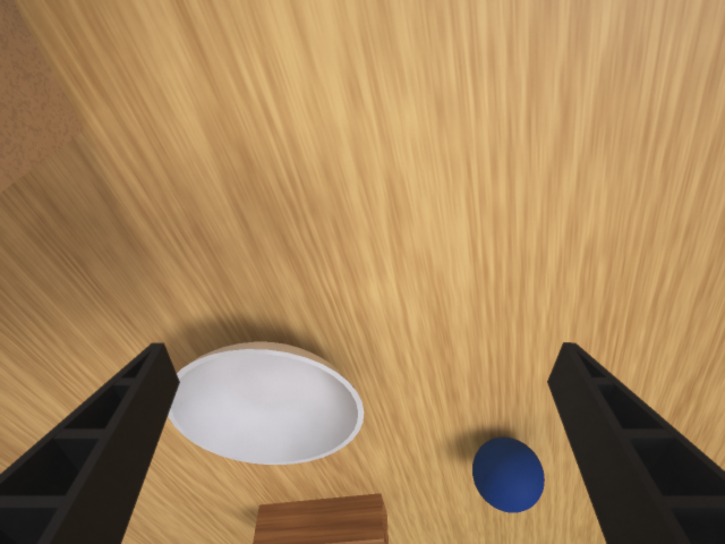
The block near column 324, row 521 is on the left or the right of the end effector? Left
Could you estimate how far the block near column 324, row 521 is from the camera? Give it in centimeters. ~32.0 cm
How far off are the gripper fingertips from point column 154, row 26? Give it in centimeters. ~12.2 cm
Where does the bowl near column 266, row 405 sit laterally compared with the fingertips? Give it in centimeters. Left 5.6 cm
